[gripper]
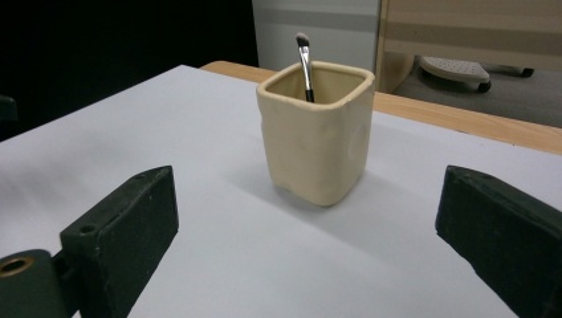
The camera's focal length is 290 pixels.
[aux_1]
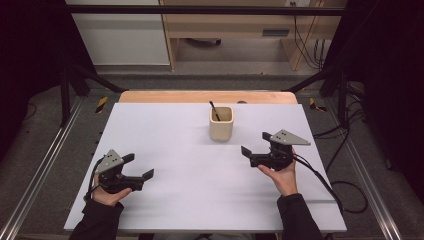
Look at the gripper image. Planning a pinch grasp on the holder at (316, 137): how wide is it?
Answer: 3.8 inches
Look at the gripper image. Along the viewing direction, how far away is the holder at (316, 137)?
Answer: 8.4 inches
